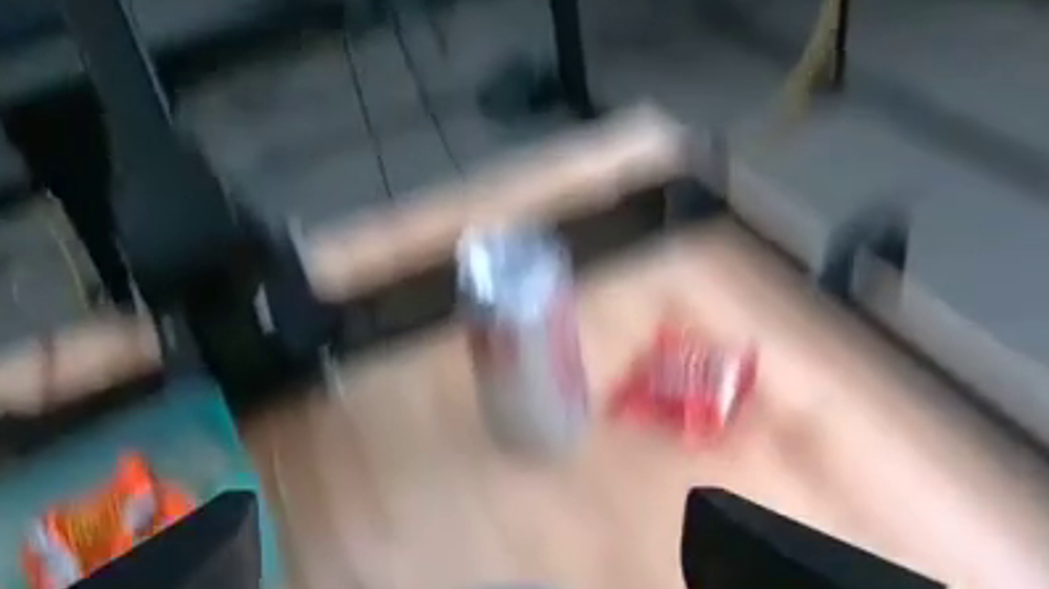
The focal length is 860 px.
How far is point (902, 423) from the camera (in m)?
0.467
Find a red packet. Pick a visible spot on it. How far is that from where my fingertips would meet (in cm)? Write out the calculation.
Where the fingertips would meet: at (485, 523), depth ≈ 10.9 cm
Red packet: at (688, 381), depth ≈ 52.2 cm
Ahead = object depth − fingertip depth = 52.2 − 10.9 = 41.3 cm
Right of the fingertips ≈ 16.4 cm
Down from the fingertips ≈ -1.6 cm
Distance = √(ahead² + right² + down²) = √(41.3² + 16.4² + (-1.6)²) = 44.5 cm
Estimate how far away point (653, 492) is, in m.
0.474
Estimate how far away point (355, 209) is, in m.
2.519
